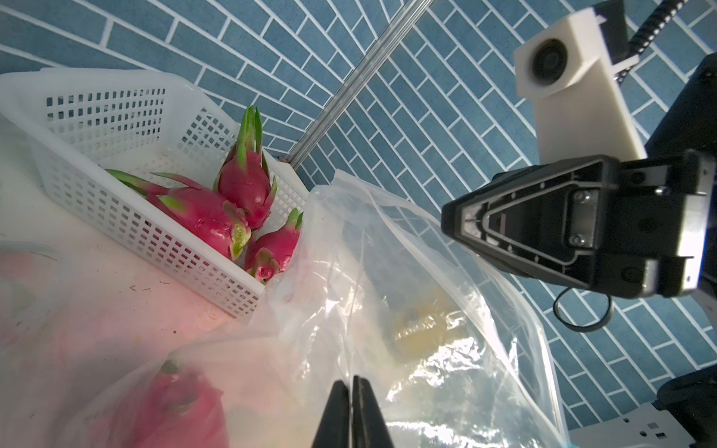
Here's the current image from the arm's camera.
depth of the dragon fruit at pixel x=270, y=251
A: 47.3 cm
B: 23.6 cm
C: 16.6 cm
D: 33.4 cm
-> D
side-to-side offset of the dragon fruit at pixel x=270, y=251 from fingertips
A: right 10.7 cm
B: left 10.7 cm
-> B
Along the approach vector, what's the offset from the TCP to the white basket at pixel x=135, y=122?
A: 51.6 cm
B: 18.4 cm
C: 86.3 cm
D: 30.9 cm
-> D
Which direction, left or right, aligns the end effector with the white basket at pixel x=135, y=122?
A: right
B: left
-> B
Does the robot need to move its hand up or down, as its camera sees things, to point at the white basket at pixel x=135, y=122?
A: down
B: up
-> B
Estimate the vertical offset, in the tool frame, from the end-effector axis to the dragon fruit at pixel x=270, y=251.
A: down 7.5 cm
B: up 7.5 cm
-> A
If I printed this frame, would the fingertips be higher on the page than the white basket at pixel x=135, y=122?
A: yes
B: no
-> B
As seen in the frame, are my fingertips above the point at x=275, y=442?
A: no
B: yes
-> B
